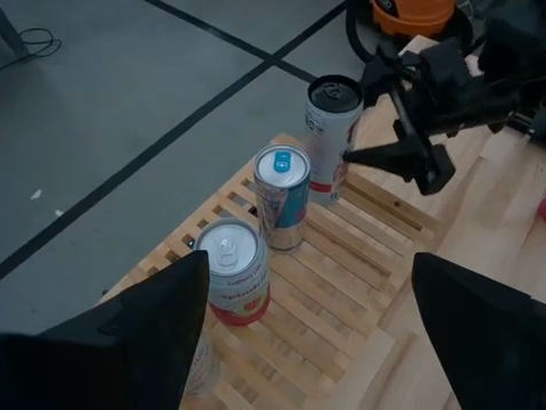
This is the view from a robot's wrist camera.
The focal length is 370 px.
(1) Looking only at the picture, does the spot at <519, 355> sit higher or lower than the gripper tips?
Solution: lower
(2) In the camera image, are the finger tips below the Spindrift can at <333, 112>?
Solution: yes
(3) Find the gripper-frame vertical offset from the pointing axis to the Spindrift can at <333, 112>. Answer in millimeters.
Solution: up 23 millimeters
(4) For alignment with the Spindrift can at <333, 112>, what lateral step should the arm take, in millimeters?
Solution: right 32 millimeters
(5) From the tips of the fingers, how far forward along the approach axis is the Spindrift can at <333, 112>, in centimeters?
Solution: 25.4 centimeters
